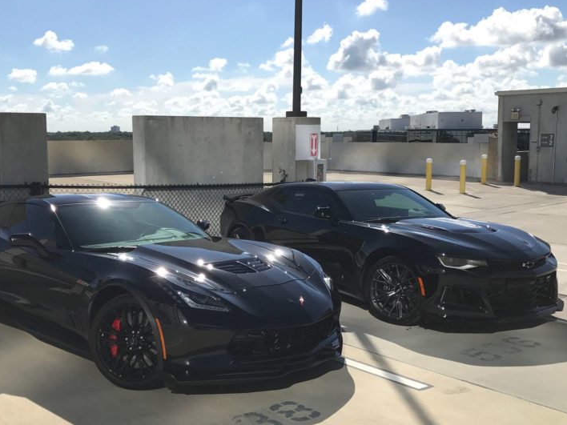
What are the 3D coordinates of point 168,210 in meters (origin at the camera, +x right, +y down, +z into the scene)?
(-1.08, -0.02, 6.49)

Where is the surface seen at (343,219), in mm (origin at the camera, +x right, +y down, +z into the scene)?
(631, 77, 7453)

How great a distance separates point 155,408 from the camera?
14.8 feet

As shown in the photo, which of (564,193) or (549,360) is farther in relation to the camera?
(564,193)

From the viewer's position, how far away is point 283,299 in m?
4.79

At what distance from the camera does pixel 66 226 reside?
5614mm

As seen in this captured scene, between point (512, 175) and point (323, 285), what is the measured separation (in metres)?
20.2

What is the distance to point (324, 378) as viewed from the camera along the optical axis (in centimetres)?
516

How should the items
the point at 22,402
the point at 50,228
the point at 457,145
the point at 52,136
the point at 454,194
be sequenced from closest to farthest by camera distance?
the point at 22,402 < the point at 50,228 < the point at 454,194 < the point at 457,145 < the point at 52,136

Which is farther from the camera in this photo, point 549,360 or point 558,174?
point 558,174

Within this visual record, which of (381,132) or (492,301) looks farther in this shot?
(381,132)

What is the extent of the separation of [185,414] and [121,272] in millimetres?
1096

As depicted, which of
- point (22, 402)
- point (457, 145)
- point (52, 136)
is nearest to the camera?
point (22, 402)

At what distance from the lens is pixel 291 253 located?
5.80 metres

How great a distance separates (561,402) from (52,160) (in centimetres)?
2864

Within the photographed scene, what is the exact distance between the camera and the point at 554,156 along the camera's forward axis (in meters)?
23.2

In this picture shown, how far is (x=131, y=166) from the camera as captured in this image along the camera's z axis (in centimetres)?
3244

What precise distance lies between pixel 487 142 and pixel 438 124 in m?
37.0

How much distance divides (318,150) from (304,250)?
18.9ft

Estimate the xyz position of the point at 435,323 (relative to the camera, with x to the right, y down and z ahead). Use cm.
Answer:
(136, 100, 637)

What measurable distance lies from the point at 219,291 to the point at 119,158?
92.8ft

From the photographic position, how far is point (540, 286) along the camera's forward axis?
21.0 feet

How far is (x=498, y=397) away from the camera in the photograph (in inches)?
191
